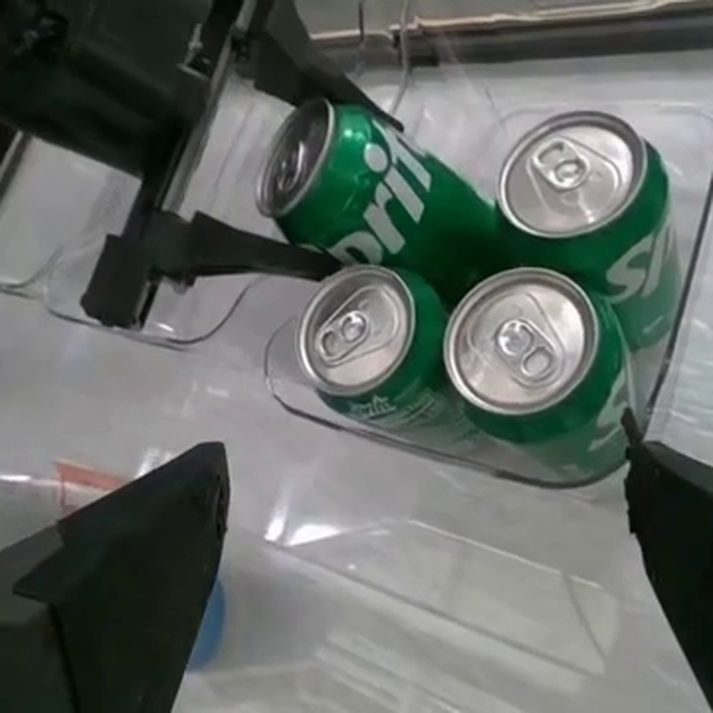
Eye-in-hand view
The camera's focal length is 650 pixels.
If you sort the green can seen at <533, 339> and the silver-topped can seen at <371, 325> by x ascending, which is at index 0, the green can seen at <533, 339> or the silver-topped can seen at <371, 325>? the silver-topped can
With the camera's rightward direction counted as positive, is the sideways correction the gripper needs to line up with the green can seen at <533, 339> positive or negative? positive
